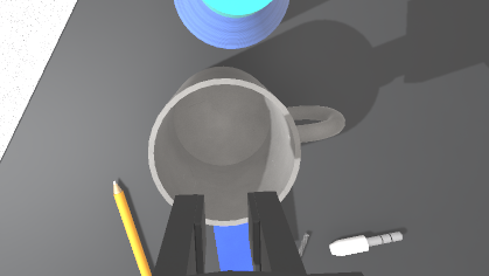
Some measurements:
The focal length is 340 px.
Q: I need to know whether the mug is less than 8.2 centimeters from the hand's fingertips.
A: No.
Q: What's the left-right separation from the fingertips to the plug? Reply in plain English.
A: 11.1 centimeters right, roughly.
Q: In the photo, does the bolt appear to the left of the hand?
A: No.
Q: What is the two-direction offset between the gripper axis and the pen? Reply in plain English.
A: Shift it 7.3 centimeters left and 8.5 centimeters down.
Q: Out of the spot at pixel (53, 130) and the spot at pixel (270, 111), which is closer to the end effector? Reply in plain English.
A: The spot at pixel (270, 111) is nearest.
Q: fingertips to the bolt, forward component along the gripper's axis only? Reply in plain English.
A: Roughly 13.2 centimeters.
Q: How far must the fingertips go to be at the spot at pixel (51, 211)? Reply in plain English.
A: roughly 20.7 centimeters
